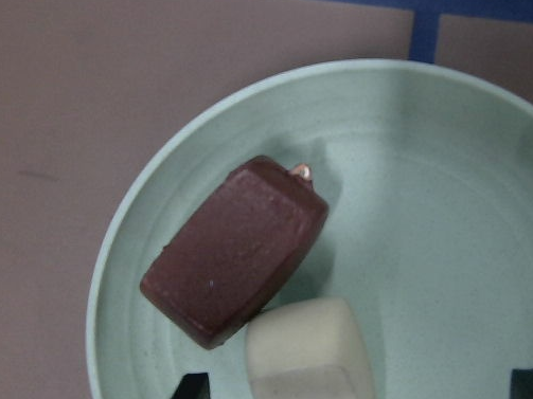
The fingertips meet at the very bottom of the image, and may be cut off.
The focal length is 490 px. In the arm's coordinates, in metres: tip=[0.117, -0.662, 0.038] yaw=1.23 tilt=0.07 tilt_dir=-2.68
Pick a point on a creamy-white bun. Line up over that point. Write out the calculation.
Creamy-white bun: pixel (311, 374)
Where the gripper would land: (356, 382)
Error right in the image ≈ -0.014 m
Error up in the image ≈ 0.010 m
Image right, in the arm's axes = (cos(yaw), sin(yaw)) = (cos(1.23), sin(1.23)) = (0.334, 0.942)
Image up, in the arm's axes = (-sin(yaw), cos(yaw)) = (-0.942, 0.334)
Move = error right · image right + error up · image up = -0.014 · (0.334, 0.942) + 0.010 · (-0.942, 0.334) = (-0.014, -0.010) m
Target = tip + move = (0.117, -0.662) + (-0.014, -0.010) = (0.103, -0.672) m
Distance to move = √((-0.014)² + (-0.010)²) = 0.017 m
Lined up before the move (within 0.02 m)? 0.017 < 0.02, so yes
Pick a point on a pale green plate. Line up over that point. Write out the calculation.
Pale green plate: pixel (474, 194)
Where the gripper would land: (356, 382)
Error right in the image ≈ 0.046 m
Error up in the image ≈ 0.061 m
Image right, in the arm's axes = (cos(yaw), sin(yaw)) = (cos(1.23), sin(1.23)) = (0.334, 0.942)
Image up, in the arm's axes = (-sin(yaw), cos(yaw)) = (-0.942, 0.334)
Move = error right · image right + error up · image up = 0.046 · (0.334, 0.942) + 0.061 · (-0.942, 0.334) = (-0.042, 0.064) m
Target = tip + move = (0.117, -0.662) + (-0.042, 0.064) = (0.075, -0.598) m
Distance to move = √((-0.042)² + 0.064²) = 0.077 m
Lined up before the move (within 0.02 m)? 0.077 ≥ 0.02, so no
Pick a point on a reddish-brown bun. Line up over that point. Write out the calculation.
Reddish-brown bun: pixel (236, 253)
Where the gripper would land: (356, 382)
Error right in the image ≈ -0.036 m
Error up in the image ≈ 0.045 m
Image right, in the arm's axes = (cos(yaw), sin(yaw)) = (cos(1.23), sin(1.23)) = (0.334, 0.942)
Image up, in the arm's axes = (-sin(yaw), cos(yaw)) = (-0.942, 0.334)
Move = error right · image right + error up · image up = -0.036 · (0.334, 0.942) + 0.045 · (-0.942, 0.334) = (-0.054, -0.019) m
Target = tip + move = (0.117, -0.662) + (-0.054, -0.019) = (0.063, -0.681) m
Distance to move = √((-0.054)² + (-0.019)²) = 0.057 m
Lined up before the move (within 0.02 m)? 0.057 ≥ 0.02, so no
